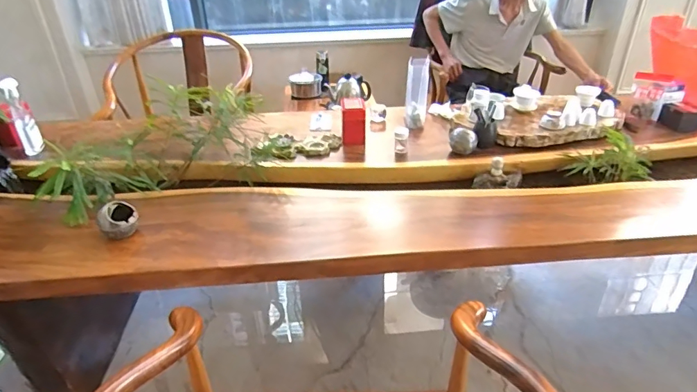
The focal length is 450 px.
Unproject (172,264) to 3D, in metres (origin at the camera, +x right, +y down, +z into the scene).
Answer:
(-0.408, 0.159, 1.040)

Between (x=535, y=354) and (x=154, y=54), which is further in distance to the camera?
(x=154, y=54)

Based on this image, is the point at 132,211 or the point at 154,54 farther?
the point at 154,54

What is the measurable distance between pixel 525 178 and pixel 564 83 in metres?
0.98

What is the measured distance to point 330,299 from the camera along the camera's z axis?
5.885ft

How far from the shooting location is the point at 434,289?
6.228ft

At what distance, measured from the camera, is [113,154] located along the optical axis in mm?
1316

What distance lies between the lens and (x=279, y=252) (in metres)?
1.07

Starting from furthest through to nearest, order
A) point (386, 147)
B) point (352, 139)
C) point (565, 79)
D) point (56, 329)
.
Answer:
1. point (565, 79)
2. point (386, 147)
3. point (352, 139)
4. point (56, 329)

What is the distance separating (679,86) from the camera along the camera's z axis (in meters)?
1.59

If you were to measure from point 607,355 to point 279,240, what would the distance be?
122.3 centimetres

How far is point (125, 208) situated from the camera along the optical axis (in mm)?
1100

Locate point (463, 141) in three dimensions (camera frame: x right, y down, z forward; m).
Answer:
(0.374, -0.176, 1.452)

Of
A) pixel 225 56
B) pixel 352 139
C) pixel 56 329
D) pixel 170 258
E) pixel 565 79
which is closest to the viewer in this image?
pixel 170 258

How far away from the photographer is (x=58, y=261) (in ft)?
3.49

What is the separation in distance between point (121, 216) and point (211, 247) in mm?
234

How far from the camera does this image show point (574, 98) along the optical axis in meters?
1.57

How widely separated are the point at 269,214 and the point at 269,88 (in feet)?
5.57

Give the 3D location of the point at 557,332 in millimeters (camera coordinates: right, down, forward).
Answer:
(778, 507, 1666)

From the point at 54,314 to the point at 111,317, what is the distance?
50.9 centimetres

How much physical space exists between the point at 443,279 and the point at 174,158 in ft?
3.93

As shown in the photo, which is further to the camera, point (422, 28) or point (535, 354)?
point (422, 28)

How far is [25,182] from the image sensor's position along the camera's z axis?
4.593 ft
